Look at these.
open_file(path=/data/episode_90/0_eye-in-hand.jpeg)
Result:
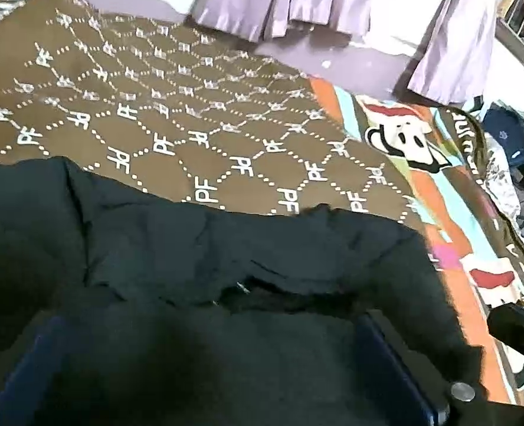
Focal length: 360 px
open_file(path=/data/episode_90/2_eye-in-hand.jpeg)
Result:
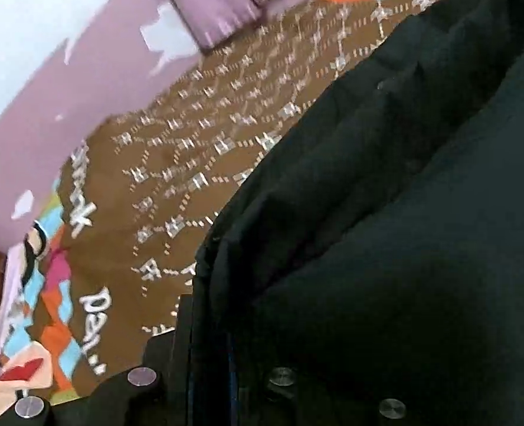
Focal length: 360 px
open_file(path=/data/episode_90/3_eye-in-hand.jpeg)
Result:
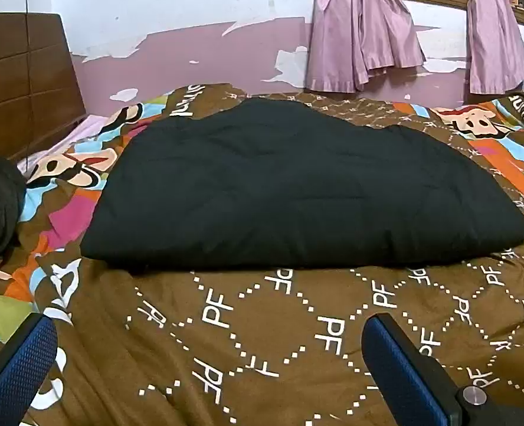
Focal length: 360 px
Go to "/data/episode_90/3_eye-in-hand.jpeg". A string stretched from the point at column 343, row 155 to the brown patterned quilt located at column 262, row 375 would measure 24 centimetres.
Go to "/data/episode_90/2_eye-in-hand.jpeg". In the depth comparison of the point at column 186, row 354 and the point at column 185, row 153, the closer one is the point at column 186, row 354.
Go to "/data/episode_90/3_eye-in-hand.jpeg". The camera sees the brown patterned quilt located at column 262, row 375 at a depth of 26 centimetres.
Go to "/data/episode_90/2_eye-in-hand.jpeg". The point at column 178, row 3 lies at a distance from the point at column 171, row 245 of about 75 centimetres.
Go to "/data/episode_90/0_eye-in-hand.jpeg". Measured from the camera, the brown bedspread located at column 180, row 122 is 49 centimetres away.
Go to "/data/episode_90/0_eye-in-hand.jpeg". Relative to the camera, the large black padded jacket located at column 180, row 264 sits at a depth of 27 centimetres.
